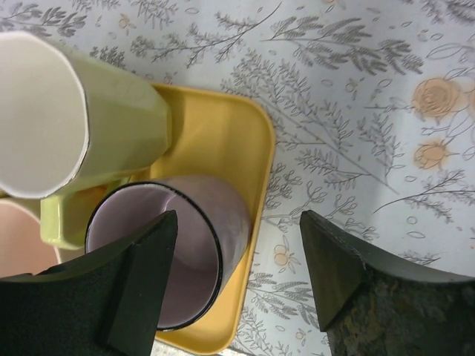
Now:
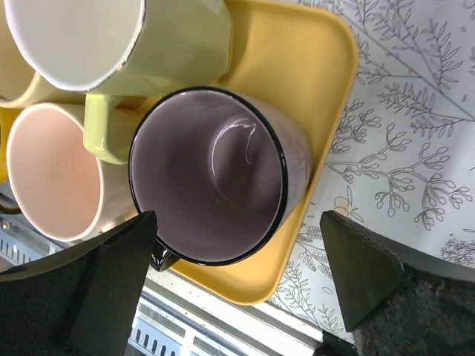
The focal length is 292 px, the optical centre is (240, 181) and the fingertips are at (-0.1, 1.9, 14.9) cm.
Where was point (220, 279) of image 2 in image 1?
[187, 334]
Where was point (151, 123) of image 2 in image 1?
[101, 214]
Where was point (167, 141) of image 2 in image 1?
[117, 224]
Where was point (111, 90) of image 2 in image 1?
[64, 192]
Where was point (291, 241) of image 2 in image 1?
[242, 289]
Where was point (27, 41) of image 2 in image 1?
out of view
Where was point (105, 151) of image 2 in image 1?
[62, 241]
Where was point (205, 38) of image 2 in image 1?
[144, 133]
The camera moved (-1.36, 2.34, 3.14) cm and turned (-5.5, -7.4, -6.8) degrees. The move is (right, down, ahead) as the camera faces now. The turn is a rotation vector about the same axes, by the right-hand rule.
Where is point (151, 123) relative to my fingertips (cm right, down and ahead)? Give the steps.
Match in image 1: (101, 214)
Lens distortion: small
With the camera's turn undone = (101, 214) rotated by (5.5, 7.4, 6.8) degrees = (144, 171)
Disparity in y = 171 − 123 = 48 px
Pixels from centre = 171 − 181 = -10 px
Depth = (focal length × move down − pixels from centre × move ahead) ÷ disparity = (292 × 2.34 − (-10) × 3.14) ÷ 48 = (683.28 − (-31.4)) ÷ 48 = 714.68 ÷ 48 = 14.9 cm
Right of the camera = (x − centre x) × depth ÷ focal length = (151 − 240) × 14.9 ÷ 292 = -4.5 cm
Down from the camera = (y − centre y) × depth ÷ focal length = (123 − 181) × 14.9 ÷ 292 = -3.0 cm
From the fingertips = (right, down, depth) − fingertips = (-4.5, -3.0, 14.9) − (-0.1, 1.9, 14.9) = (-4.4, -4.9, 0.0) cm
Between the fingers? no
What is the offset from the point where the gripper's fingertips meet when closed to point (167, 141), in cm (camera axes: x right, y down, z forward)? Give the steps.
Match in image 1: (117, 224)
Lens distortion: small
With the camera's turn undone = (117, 224) rotated by (5.5, 7.4, 6.8) degrees = (158, 183)
Disparity in y = 183 − 141 = 42 px
Pixels from centre = 183 − 181 = 2 px
Depth = (focal length × move down − pixels from centre × move ahead) ÷ disparity = (292 × 2.34 − 2 × 3.14) ÷ 42 = (683.28 − 6.28) ÷ 42 = 677 ÷ 42 = 16.1 cm
Right of the camera = (x − centre x) × depth ÷ focal length = (167 − 240) × 16.1 ÷ 292 = -4.0 cm
Down from the camera = (y − centre y) × depth ÷ focal length = (141 − 181) × 16.1 ÷ 292 = -2.2 cm
From the fingertips = (right, down, depth) − fingertips = (-4.0, -2.2, 16.1) − (-0.1, 1.9, 14.9) = (-3.9, -4.1, 1.2) cm
Between the fingers? no
